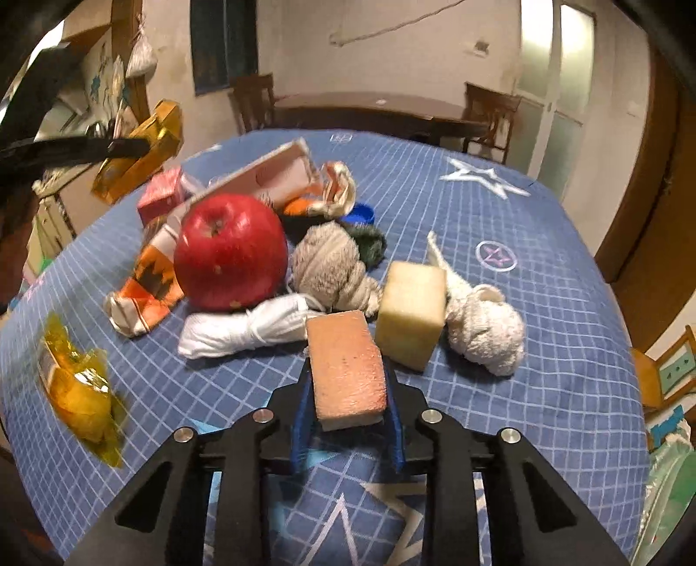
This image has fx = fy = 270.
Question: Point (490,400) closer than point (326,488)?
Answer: Nope.

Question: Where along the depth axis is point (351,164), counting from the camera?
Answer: 13.7 inches.

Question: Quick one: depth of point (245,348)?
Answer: 5.6 inches.

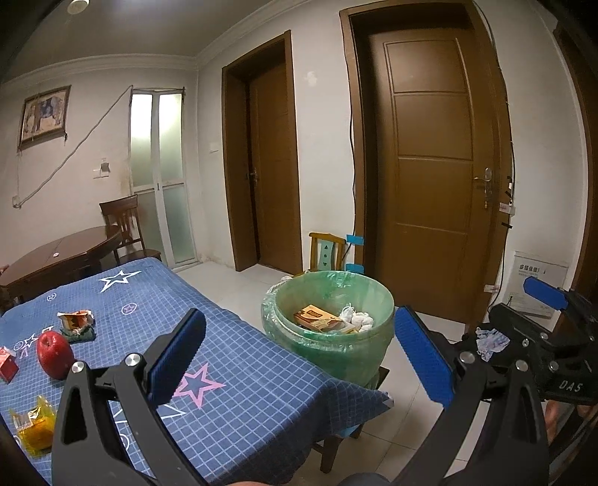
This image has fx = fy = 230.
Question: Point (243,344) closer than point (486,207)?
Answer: Yep.

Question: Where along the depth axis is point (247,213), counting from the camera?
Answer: 91.8 inches.

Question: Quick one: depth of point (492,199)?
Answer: 37.8 inches.

